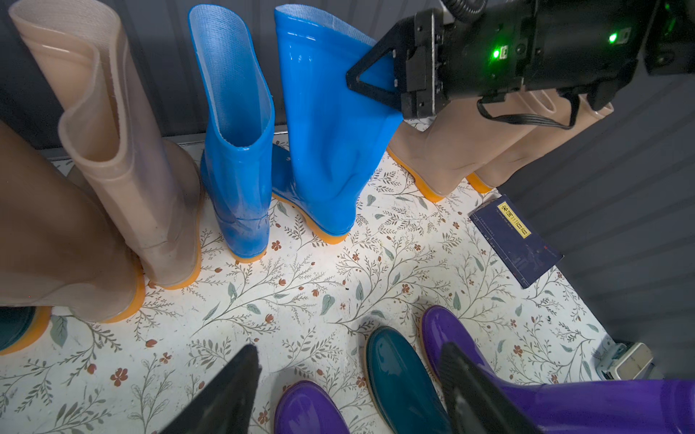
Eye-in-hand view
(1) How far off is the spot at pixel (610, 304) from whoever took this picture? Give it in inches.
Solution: 22in
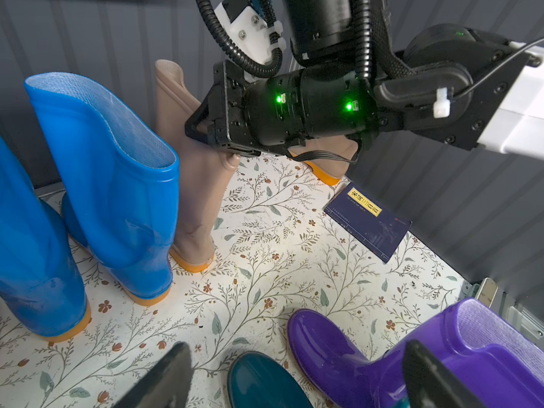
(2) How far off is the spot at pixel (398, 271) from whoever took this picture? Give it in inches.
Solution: 22in
